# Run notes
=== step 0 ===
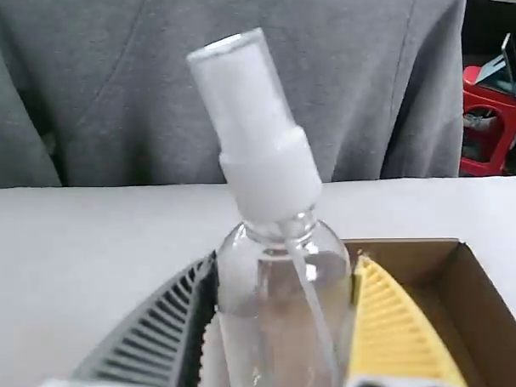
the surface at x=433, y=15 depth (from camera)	331 mm
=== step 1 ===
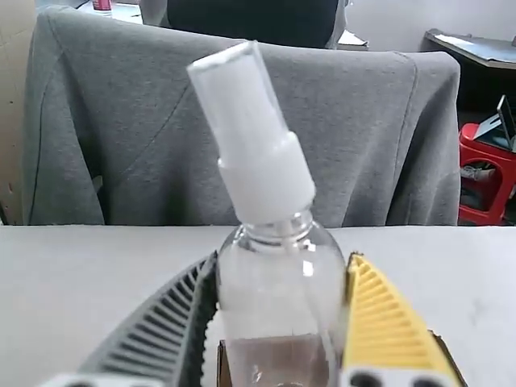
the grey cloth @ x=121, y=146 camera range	433 mm
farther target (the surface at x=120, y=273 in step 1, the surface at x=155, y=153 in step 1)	the surface at x=155, y=153 in step 1
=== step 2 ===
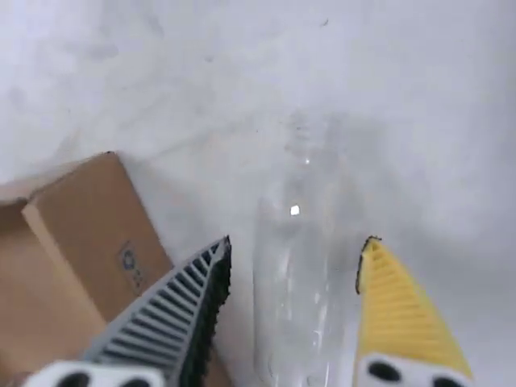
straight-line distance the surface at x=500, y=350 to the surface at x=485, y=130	109 mm
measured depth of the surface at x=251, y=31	137 mm
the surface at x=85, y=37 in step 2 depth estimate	143 mm
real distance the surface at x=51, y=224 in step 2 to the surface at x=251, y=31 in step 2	97 mm
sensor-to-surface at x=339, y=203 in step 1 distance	441 mm
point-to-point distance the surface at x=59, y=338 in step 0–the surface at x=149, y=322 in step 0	224 mm
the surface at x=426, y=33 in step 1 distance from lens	1820 mm
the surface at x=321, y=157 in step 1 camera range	420 mm
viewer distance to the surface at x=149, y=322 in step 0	95 mm
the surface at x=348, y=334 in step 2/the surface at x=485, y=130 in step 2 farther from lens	the surface at x=348, y=334 in step 2
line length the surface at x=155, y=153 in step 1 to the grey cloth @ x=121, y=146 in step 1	42 mm
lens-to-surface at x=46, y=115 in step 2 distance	155 mm
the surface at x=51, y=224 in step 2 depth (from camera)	114 mm
